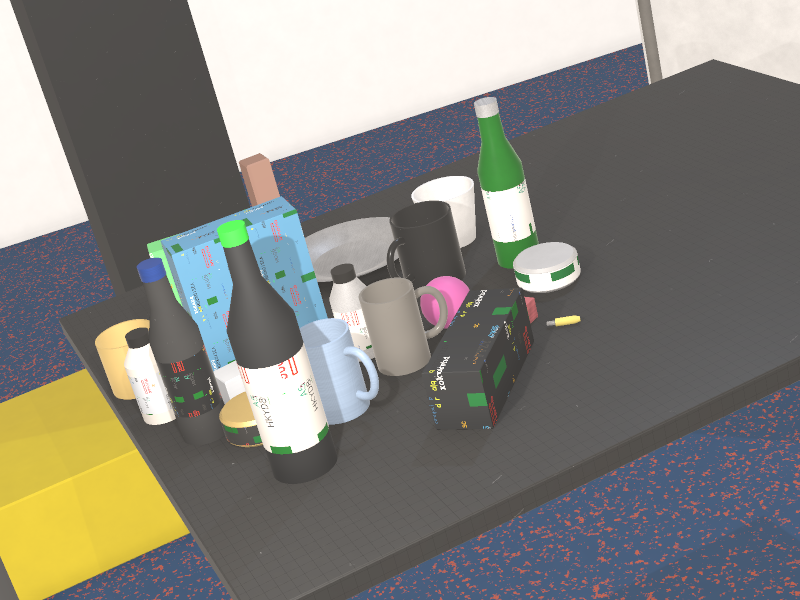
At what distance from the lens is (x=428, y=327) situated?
1.87 m

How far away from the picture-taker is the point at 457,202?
202.7 cm

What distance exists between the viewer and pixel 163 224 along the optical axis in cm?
304.5

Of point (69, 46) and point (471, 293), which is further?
point (69, 46)

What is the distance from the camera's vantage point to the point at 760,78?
2.38m

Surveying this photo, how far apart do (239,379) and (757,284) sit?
2.112ft

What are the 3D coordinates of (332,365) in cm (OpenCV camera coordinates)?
(-7.8, 7.5, 167.4)

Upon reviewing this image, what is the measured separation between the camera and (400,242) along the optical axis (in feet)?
6.32

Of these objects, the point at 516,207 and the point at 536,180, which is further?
the point at 536,180

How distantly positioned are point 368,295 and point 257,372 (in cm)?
27.4

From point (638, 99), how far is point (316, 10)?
2.79 m

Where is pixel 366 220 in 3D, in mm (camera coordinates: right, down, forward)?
(-51, -120, 2189)

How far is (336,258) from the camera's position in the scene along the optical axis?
2126mm

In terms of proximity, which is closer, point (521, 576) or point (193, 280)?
point (193, 280)

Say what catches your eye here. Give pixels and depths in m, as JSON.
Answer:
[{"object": "mug", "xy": [338, 369], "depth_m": 1.678}]

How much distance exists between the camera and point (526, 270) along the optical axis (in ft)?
6.15

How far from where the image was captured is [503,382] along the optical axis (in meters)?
1.66

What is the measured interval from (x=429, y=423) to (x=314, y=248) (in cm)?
57.1
